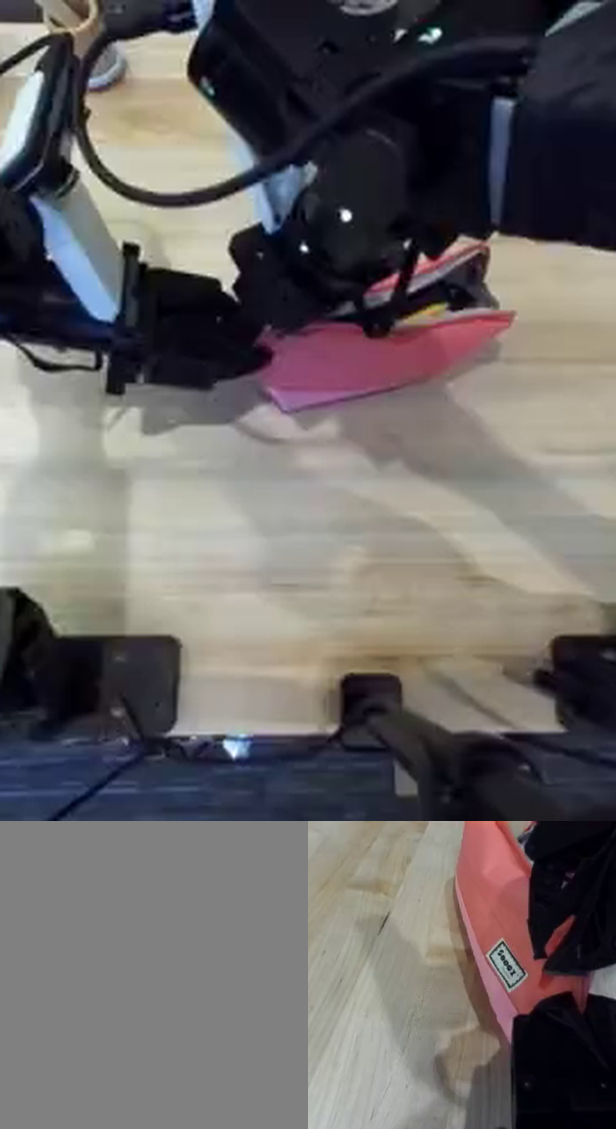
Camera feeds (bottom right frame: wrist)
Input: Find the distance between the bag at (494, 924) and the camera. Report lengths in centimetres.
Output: 23.8 centimetres.
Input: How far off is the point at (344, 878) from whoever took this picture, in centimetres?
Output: Roughly 32.7 centimetres.
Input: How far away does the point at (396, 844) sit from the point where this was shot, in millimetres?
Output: The point at (396, 844) sits about 370 millimetres away.
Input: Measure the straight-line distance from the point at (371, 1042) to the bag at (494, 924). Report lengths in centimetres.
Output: Straight line: 12.6 centimetres.
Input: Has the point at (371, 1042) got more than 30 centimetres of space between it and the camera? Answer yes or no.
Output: No
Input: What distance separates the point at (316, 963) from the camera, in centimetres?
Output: Approximately 26.7 centimetres.
